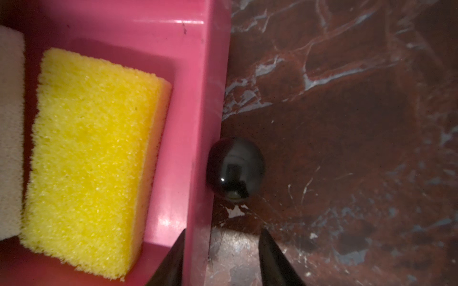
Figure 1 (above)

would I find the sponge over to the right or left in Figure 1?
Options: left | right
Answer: left
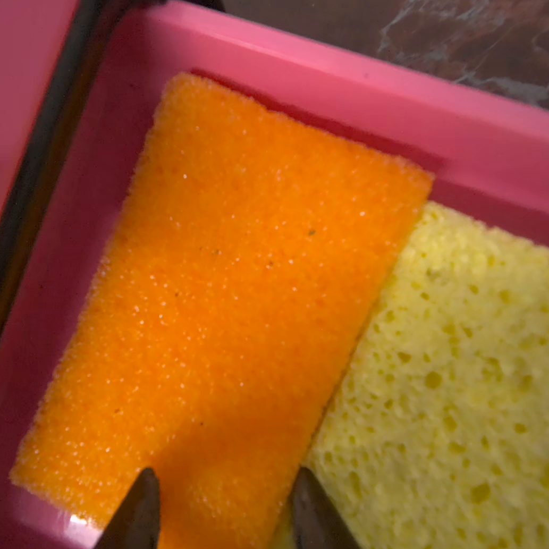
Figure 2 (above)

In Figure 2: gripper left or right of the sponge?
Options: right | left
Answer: left
